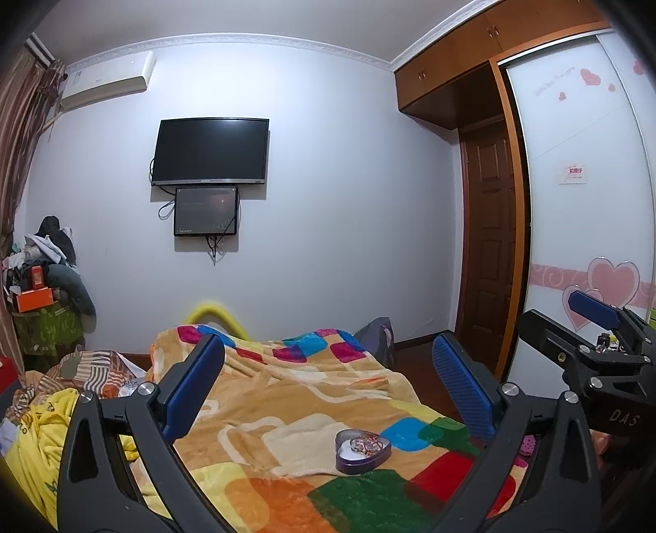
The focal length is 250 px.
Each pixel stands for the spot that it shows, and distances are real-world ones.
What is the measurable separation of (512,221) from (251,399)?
6.562 ft

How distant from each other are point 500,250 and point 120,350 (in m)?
2.927

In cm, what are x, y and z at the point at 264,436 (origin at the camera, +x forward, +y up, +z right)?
(39.1, -33.2, -12.4)

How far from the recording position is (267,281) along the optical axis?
1.569 m

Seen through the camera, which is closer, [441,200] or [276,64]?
[276,64]

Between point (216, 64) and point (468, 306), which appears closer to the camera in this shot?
point (216, 64)

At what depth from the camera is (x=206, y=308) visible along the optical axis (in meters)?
1.414

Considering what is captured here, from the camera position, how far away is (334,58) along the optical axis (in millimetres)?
1540

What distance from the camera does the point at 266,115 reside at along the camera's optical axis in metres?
1.439

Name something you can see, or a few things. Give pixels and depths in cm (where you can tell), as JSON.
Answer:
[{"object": "bed", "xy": [287, 394], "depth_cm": 51.3}, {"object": "yellow cloth", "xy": [33, 443]}, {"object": "heart-shaped purple tin", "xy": [363, 449], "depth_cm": 35.1}]

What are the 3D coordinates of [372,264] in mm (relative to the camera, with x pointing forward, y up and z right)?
(1826, 0, 323)

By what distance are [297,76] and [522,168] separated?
1594 millimetres

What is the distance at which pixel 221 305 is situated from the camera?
4.846 ft

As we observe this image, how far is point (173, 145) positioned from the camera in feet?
3.910

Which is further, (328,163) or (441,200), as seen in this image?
(441,200)

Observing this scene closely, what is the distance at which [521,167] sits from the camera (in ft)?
2.923

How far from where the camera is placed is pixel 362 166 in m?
1.719

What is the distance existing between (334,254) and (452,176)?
4.546 ft
